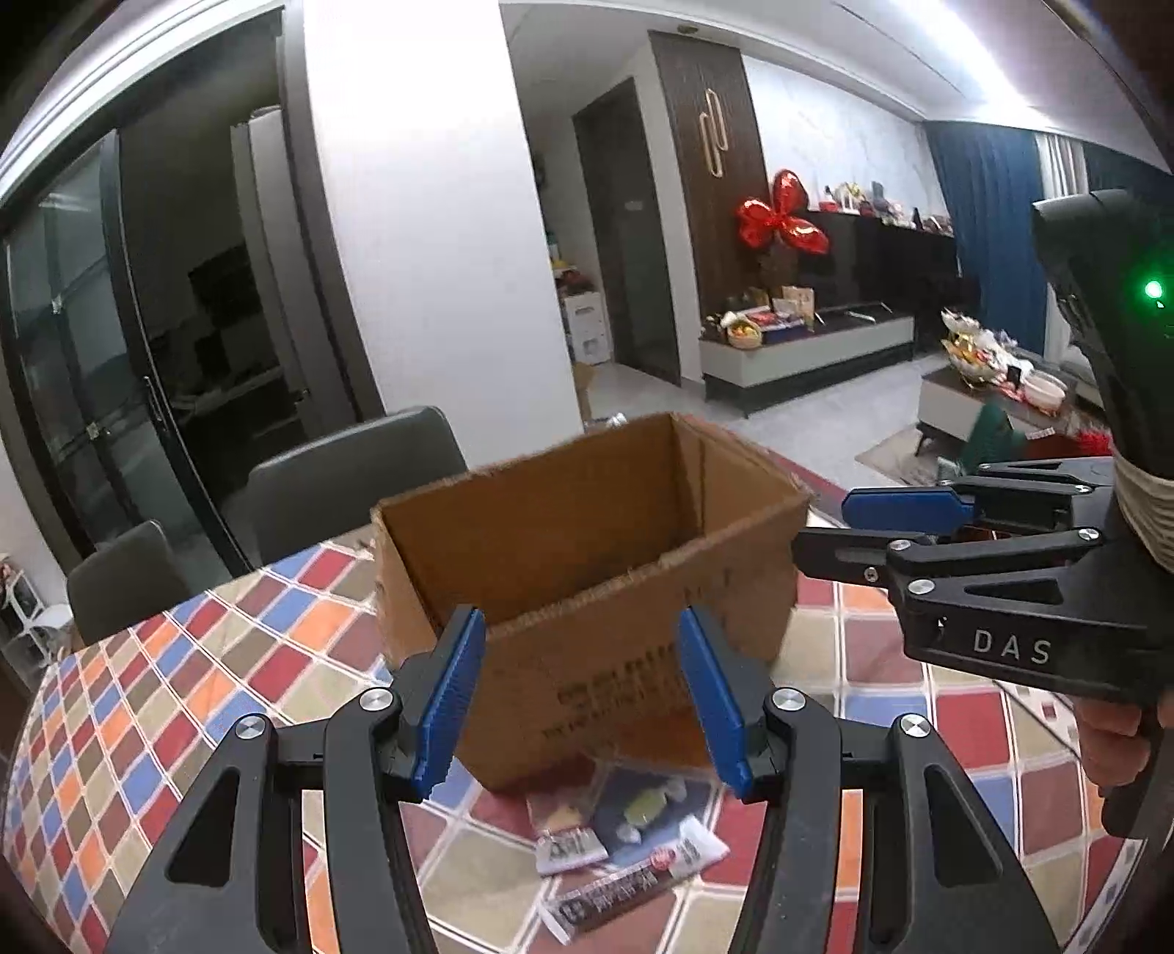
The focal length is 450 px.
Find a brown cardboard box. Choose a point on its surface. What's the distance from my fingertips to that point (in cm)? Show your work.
Where the fingertips would meet: pixel (580, 616), depth ≈ 13.1 cm
Brown cardboard box: pixel (580, 548), depth ≈ 35.9 cm
Ahead = object depth - fingertip depth = 35.9 - 13.1 = 22.8 cm
Right of the fingertips ≈ 0.0 cm
Down from the fingertips ≈ 0.5 cm
Total distance = sqrt(ahead^2 + right^2 + down^2) = sqrt(22.8^2 + 0.0^2 + 0.5^2) = 22.8 cm
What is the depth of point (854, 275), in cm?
250.1
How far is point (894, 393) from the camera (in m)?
2.29
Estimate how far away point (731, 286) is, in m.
2.32
